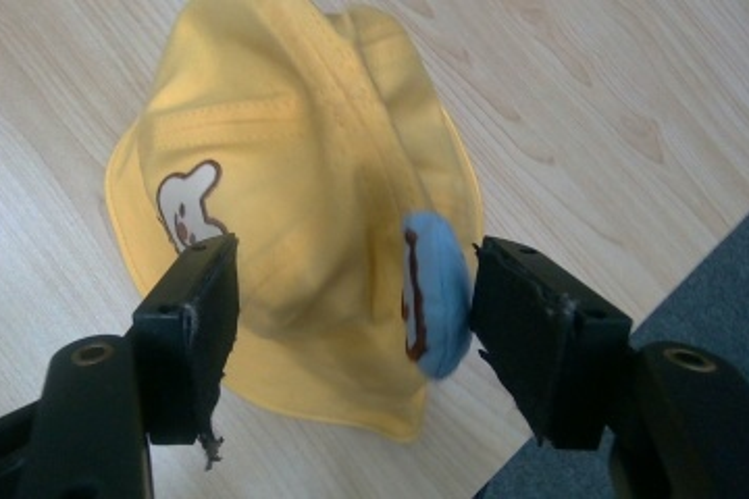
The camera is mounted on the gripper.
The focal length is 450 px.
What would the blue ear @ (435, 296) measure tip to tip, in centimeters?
3.6 centimeters
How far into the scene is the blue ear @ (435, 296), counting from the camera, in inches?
3.7 inches
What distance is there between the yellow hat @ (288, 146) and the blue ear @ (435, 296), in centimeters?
8.2 centimeters
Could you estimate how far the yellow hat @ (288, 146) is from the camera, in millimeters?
153 millimeters
